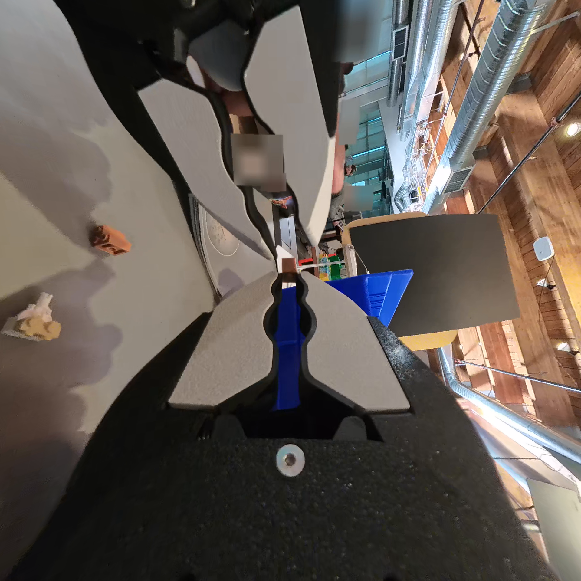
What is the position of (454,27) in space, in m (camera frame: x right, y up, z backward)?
(2.867, 4.585, -4.257)

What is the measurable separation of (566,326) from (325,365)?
476.9 cm

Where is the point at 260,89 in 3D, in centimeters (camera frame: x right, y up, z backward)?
(-1.1, 7.8, -9.5)

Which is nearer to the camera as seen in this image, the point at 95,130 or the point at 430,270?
the point at 95,130

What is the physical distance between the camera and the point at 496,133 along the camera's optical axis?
13.041 feet

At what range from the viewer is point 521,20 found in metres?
2.079

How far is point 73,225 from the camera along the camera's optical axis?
0.161m

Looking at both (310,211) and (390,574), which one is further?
(310,211)

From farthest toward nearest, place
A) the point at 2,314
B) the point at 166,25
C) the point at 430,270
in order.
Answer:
the point at 430,270
the point at 2,314
the point at 166,25

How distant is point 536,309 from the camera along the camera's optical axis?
11.878ft

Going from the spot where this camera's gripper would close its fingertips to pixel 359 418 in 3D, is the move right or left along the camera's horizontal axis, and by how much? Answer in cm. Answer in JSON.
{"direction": "right", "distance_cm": 1.8}

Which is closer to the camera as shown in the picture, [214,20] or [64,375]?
[214,20]

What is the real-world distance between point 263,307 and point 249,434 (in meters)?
0.191

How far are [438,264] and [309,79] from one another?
63.3 centimetres

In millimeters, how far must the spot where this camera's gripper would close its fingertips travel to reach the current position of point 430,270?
578

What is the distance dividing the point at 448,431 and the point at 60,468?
0.193 m

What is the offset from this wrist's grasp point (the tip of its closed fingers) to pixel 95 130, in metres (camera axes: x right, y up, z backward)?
(-0.150, 0.115, -0.043)

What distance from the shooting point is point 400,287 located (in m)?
0.298

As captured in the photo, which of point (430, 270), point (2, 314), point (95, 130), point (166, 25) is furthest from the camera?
point (430, 270)

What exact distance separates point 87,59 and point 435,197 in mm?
5730

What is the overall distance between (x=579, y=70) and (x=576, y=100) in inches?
41.95

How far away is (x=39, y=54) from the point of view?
0.159 meters

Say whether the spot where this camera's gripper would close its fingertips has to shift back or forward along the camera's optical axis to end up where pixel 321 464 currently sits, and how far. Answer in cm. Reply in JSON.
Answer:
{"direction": "back", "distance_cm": 9.5}

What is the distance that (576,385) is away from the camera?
3176mm

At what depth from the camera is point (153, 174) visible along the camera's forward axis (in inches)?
9.36

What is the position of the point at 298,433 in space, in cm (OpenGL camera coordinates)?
(0.7, -12.9, -22.0)

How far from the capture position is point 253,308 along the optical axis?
0.322 feet
